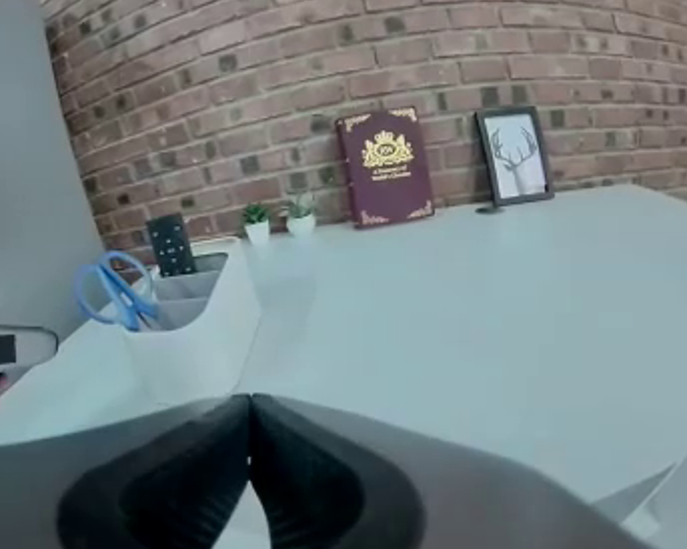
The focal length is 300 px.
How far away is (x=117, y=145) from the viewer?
1.904 ft

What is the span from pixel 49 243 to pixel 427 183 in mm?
824

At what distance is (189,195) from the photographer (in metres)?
0.659

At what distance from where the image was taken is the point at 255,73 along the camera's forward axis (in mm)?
555

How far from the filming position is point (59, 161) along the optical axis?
46.9 centimetres

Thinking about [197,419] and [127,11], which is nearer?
[197,419]

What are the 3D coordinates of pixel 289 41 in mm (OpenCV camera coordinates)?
(-87, -495, 533)

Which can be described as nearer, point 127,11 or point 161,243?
point 161,243

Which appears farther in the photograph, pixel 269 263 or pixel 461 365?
pixel 269 263

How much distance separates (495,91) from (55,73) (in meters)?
1.127

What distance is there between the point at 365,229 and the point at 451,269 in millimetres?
233

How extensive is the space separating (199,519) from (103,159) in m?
0.866

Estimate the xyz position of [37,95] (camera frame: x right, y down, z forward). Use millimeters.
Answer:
(-668, -413, 382)

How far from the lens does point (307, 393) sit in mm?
260

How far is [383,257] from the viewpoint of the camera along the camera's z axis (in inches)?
19.65

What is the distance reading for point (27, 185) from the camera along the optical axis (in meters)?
0.386

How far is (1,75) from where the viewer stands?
279 mm

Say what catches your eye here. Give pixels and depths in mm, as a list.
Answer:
- container (191, 335): 217 mm
